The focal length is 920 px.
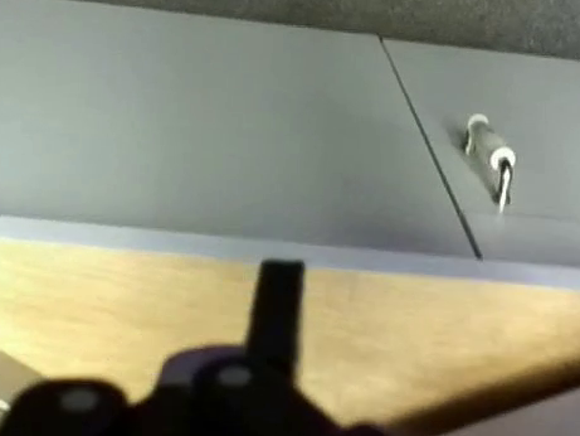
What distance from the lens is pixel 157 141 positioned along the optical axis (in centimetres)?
72.5

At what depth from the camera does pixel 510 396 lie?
54.9 cm

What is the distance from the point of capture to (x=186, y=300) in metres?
0.514

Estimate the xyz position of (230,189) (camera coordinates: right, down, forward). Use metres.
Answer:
(-0.040, -0.019, 0.640)

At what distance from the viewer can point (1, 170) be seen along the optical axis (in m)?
0.618

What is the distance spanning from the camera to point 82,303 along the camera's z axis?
517mm

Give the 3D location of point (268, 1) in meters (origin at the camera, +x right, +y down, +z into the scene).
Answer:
(-0.032, -0.333, 1.431)

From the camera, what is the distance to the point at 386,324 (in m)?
0.530

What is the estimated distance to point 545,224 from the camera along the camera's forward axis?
643mm

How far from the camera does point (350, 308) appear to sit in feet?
1.726

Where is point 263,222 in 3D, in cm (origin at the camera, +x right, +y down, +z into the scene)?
(-1.6, 0.3, 59.0)

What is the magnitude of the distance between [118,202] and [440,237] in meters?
0.209

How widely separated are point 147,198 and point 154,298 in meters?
0.110

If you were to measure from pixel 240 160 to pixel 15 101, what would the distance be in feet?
0.688

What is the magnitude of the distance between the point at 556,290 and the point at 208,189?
242mm

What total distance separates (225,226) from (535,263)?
7.62 inches

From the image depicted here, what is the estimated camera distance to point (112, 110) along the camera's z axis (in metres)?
0.786

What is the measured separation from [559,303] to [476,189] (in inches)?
6.89
